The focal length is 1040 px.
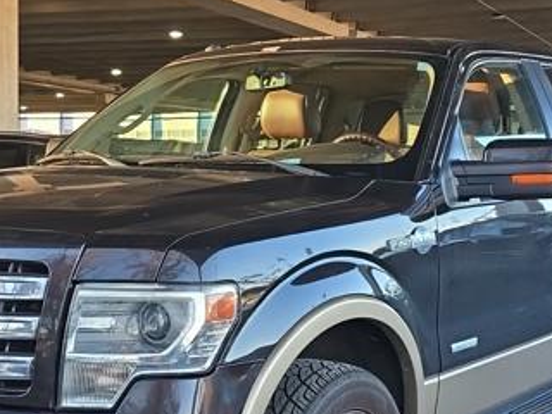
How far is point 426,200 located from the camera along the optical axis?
361 centimetres

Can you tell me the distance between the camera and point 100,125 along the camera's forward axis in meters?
4.73

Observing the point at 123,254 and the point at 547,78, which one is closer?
the point at 123,254

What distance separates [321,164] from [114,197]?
39.0 inches

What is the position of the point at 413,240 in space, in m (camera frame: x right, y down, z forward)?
(0.46, 0.11, 3.48)

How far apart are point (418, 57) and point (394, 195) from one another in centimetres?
94

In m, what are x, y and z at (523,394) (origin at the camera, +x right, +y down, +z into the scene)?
(1.02, 0.77, 4.27)

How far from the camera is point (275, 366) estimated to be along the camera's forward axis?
285 cm

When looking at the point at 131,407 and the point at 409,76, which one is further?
the point at 409,76

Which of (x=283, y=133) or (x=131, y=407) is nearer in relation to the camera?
(x=131, y=407)

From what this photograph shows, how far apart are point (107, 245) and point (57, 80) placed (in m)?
39.0

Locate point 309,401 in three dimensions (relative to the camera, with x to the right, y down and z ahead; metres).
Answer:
(0.10, 0.55, 2.94)

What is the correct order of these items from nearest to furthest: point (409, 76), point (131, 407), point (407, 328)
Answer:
point (131, 407), point (407, 328), point (409, 76)

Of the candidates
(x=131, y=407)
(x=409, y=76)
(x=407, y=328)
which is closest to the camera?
(x=131, y=407)

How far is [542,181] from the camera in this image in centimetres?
371

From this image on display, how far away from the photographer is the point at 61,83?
135ft

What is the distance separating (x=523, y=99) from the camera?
467cm

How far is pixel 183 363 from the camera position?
2.68 metres

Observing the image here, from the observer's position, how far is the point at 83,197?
10.5 feet

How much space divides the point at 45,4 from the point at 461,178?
1982 cm

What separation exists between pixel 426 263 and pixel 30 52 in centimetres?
3050

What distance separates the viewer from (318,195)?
3.40m

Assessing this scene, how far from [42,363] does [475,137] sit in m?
2.11
